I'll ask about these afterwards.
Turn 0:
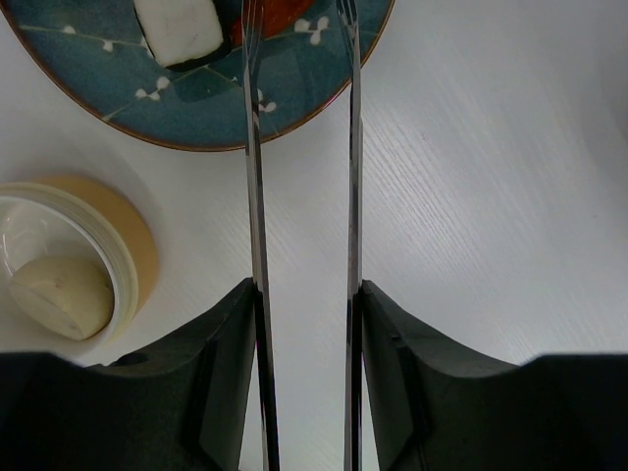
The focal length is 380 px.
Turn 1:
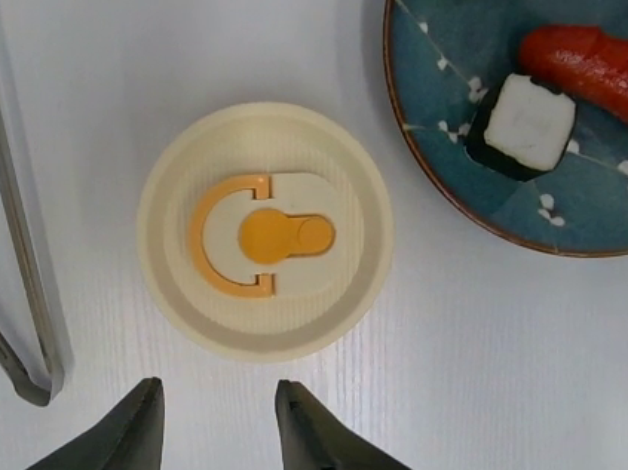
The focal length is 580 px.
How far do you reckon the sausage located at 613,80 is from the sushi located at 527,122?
Roughly 43mm.
